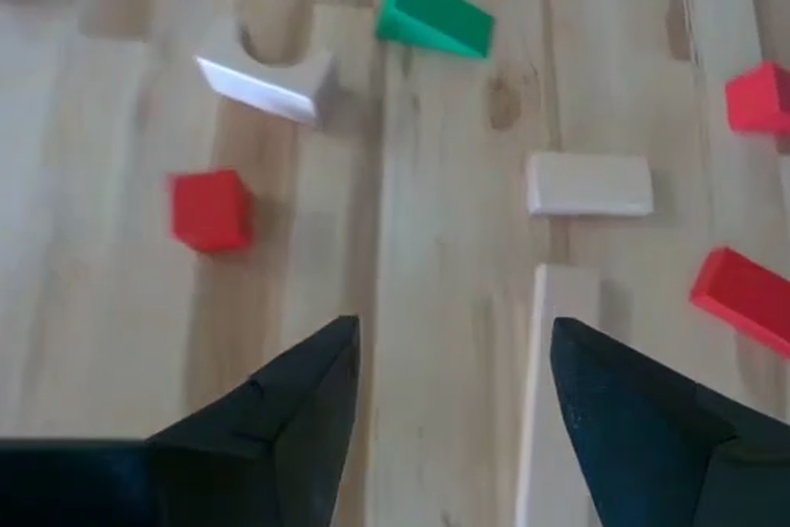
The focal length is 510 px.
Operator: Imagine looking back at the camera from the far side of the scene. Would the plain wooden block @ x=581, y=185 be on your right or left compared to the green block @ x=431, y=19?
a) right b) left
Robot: b
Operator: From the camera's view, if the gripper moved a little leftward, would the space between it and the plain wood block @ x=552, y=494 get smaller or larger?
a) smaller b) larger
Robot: b
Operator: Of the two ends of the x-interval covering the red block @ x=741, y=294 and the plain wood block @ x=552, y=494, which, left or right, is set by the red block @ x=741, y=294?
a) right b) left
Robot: a
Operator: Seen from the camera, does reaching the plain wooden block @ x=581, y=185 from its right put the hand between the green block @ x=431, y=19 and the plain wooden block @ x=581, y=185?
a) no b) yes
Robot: a
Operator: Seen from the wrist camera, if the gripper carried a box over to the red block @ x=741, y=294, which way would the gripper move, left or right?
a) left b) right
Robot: b
